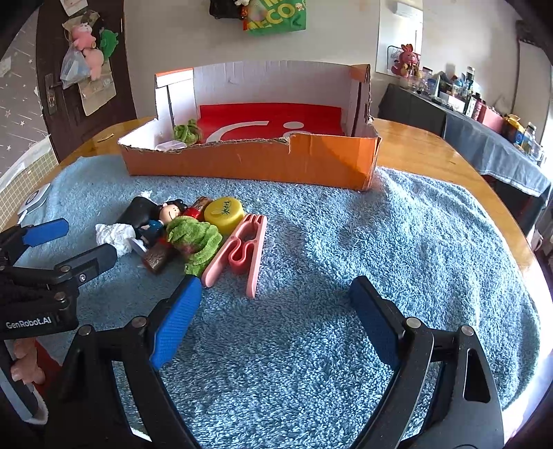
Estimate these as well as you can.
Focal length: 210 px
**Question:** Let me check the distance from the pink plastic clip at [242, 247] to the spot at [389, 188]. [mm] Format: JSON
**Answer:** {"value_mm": 147}

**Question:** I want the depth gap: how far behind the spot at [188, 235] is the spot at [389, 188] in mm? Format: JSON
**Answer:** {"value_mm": 62}

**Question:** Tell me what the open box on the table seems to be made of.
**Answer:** It seems to be made of cardboard.

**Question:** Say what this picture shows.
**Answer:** It shows black gripper fingers over a blue towel on a table, with a pile of small objects and an open box.

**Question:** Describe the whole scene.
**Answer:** A wooden table is partly covered with a blue towel, on which a small pile of assorted objects sits in front of an open cardboard box with red inside. Black gripper parts with blue pads reach in from the left and the bottom. Behind the table are a dark door with plush toys hanging on it and another table crowded with items.

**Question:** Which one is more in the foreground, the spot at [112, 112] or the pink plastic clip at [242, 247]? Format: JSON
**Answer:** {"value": "pink plastic clip at [242, 247]"}

